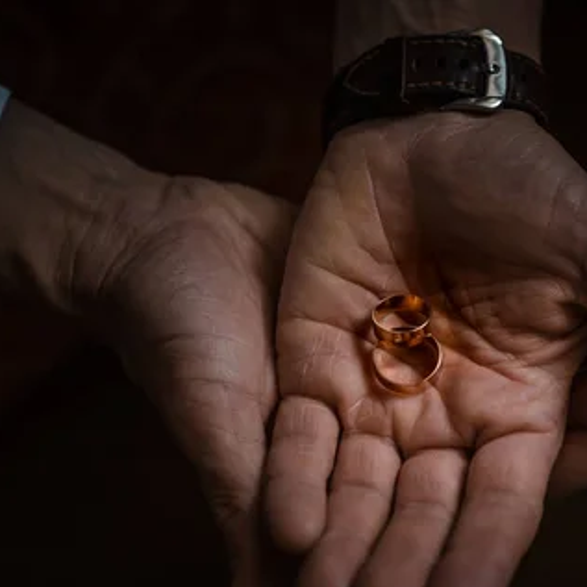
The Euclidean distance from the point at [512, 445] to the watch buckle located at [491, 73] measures 5 inches.
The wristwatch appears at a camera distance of 19 inches.
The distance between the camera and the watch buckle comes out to 19 inches.
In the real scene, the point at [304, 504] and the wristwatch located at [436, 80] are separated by 5 inches, point to point.
